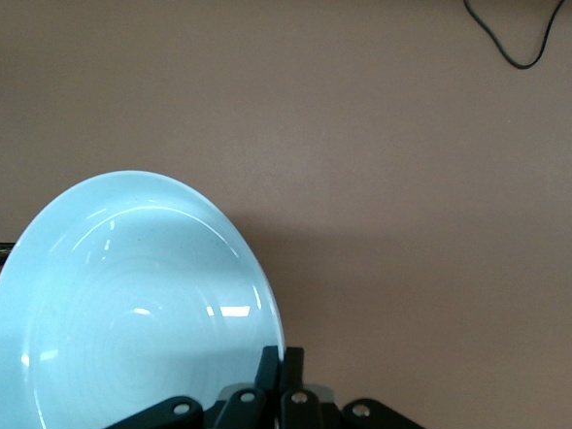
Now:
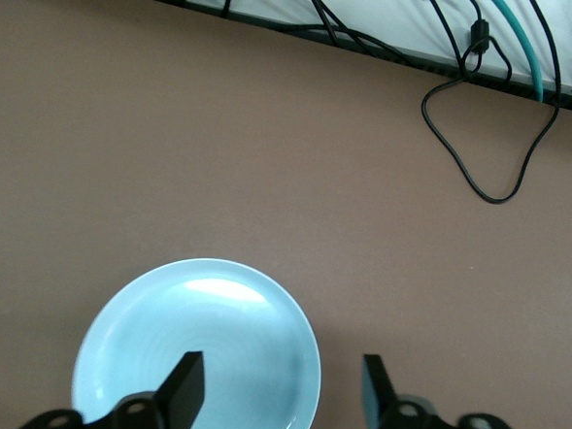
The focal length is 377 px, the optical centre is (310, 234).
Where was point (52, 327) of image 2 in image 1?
[241, 209]
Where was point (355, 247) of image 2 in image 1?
[426, 120]
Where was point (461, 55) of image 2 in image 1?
out of view
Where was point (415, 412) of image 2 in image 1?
on the gripper
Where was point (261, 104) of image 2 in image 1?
[342, 22]
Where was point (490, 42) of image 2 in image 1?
out of view
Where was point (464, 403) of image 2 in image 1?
[509, 213]
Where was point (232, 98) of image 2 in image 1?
[320, 21]
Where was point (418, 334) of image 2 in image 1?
[475, 173]
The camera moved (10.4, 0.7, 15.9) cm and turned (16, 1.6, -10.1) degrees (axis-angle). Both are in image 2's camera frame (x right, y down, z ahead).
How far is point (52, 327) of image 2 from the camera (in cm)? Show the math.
Same point in image 1: (241, 209)
Lens distortion: small
With the camera's turn undone = (241, 209) rotated by (-16, -1.6, 10.1) degrees = (225, 302)
Parallax in x = 225 − 52 = 173 px
Pixels from centre = 225 − 310 = -85 px
Depth = (focal length × move right − pixels from centre × move ahead) / parallax = (377 × 10.4 − (-85) × 15.9) / 173 = (3920.8 − (-1351.5)) / 173 = 5272.3 / 173 = 30.5 cm
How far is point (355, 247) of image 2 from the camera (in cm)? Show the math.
Same point in image 1: (426, 120)
Lens distortion: small
With the camera's turn undone = (426, 120) rotated by (-16, -1.6, 10.1) degrees = (419, 248)
Parallax in x = 419 − 355 = 64 px
Pixels from centre = 419 − 310 = 109 px
Depth = (focal length × move right − pixels from centre × move ahead) / parallax = (377 × 10.4 − 109 × 15.9) / 64 = (3920.8 − 1733.1) / 64 = 2187.7 / 64 = 34.2 cm
